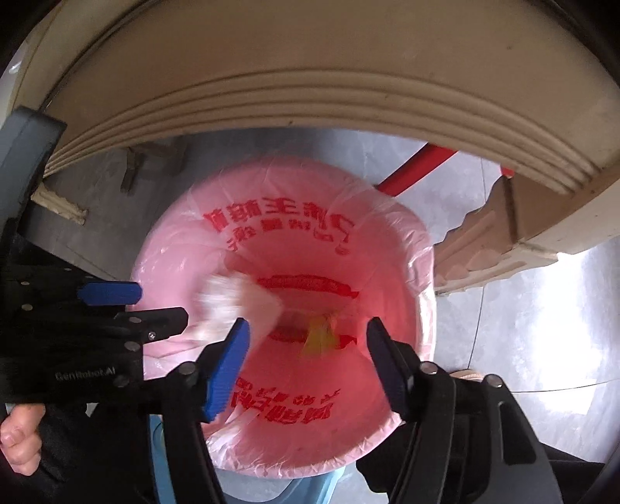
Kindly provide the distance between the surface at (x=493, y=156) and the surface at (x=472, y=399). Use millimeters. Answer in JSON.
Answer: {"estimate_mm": 100}
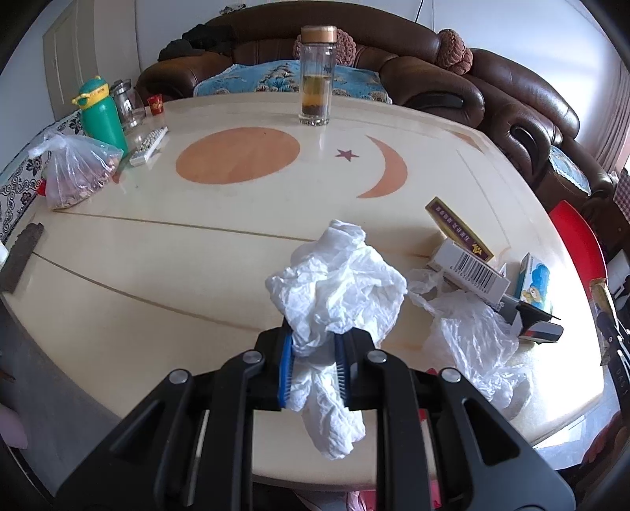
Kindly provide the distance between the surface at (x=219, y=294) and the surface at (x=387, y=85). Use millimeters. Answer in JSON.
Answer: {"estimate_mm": 1151}
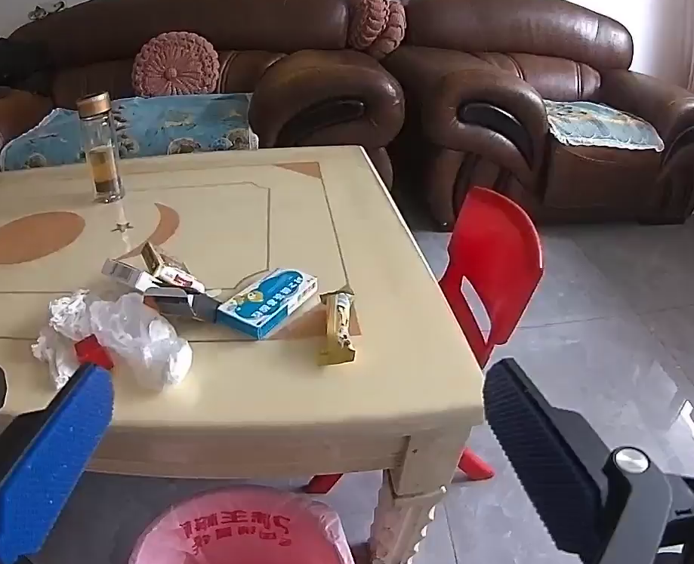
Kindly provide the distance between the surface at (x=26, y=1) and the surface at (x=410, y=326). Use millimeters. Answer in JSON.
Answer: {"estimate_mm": 2551}
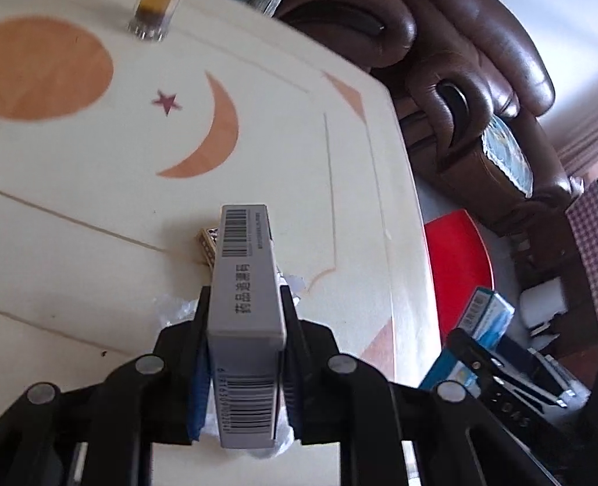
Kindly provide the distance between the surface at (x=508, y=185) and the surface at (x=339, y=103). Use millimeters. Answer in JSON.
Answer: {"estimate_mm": 1392}
